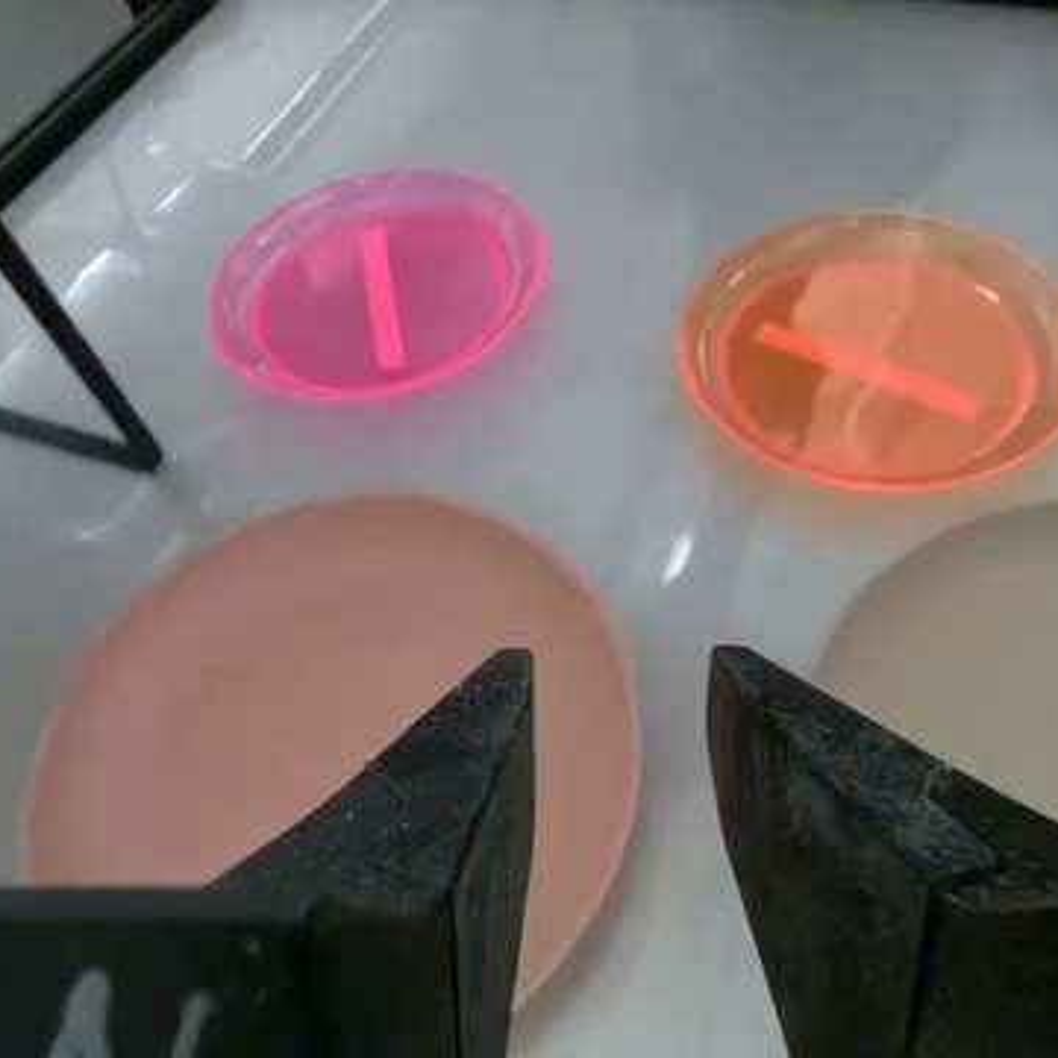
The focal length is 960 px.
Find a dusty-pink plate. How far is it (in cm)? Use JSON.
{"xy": [304, 636], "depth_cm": 34.0}
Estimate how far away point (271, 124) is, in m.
0.546
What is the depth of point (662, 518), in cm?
36.0
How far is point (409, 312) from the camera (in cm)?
44.0
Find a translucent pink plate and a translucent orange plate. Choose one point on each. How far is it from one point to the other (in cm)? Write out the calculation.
Translucent pink plate: pixel (374, 289), depth ≈ 45.2 cm
Translucent orange plate: pixel (886, 339), depth ≈ 39.6 cm
Offset in the image plane ≈ 22.5 cm
Depth offset = 45.2 - 39.6 = 5.6 cm
Straight-line distance = √(offset in the image plane² + depth offset²) = √(22.5² + 5.6²) = 23.2 cm
